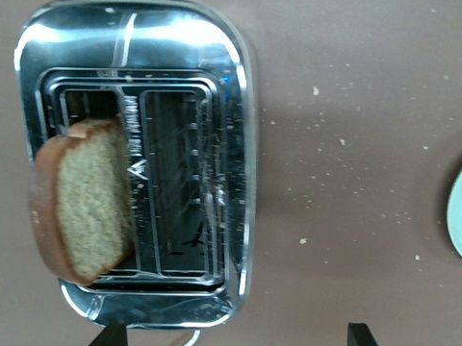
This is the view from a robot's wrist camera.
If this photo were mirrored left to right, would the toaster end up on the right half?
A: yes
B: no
A
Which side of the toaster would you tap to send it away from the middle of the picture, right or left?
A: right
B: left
A
